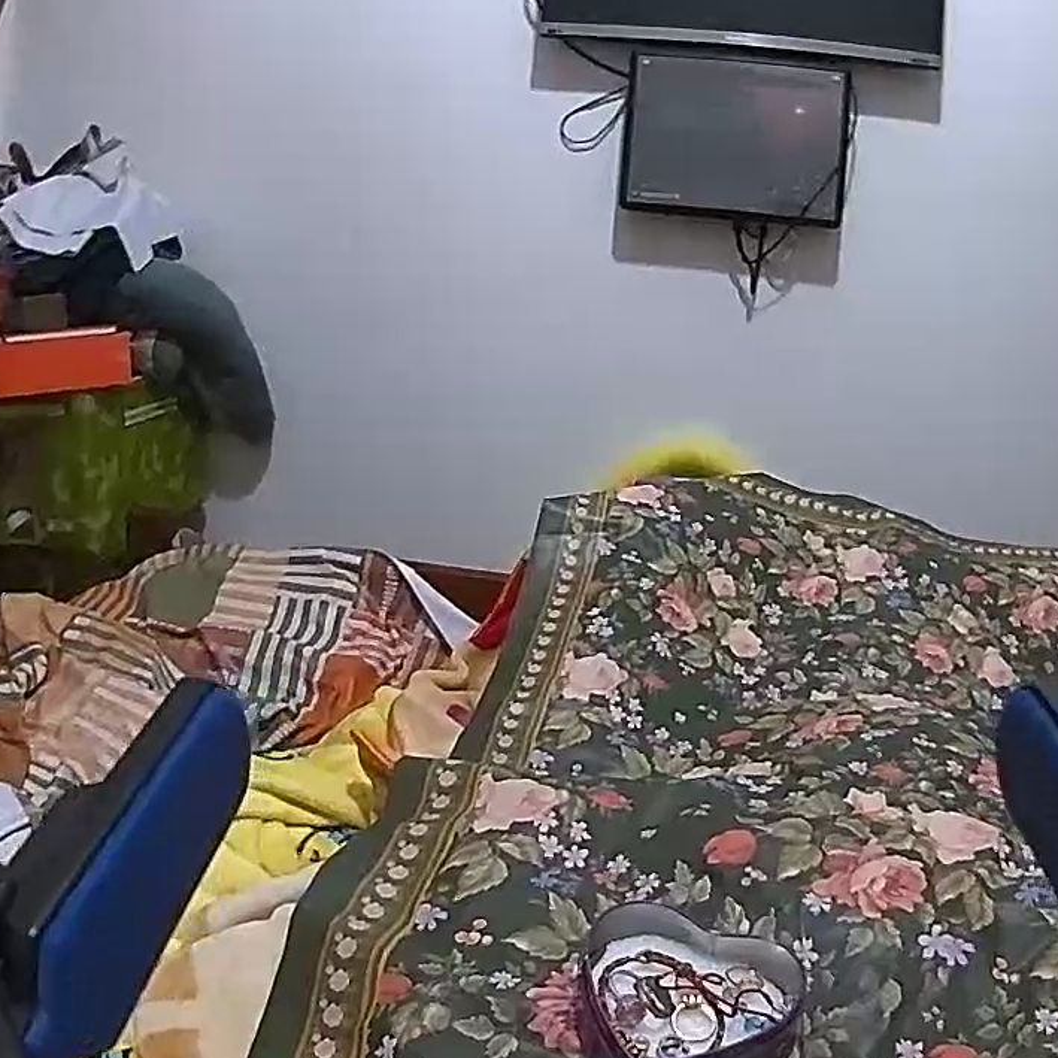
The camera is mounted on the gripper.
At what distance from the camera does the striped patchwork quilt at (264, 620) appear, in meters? 1.128 meters.
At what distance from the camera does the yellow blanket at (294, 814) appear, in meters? 0.541 meters.
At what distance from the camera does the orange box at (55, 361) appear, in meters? 1.366 meters.
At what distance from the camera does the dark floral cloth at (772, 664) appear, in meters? 0.837 meters.
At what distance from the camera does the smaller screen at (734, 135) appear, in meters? 1.562 meters.
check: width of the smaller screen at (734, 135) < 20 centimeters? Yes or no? No.
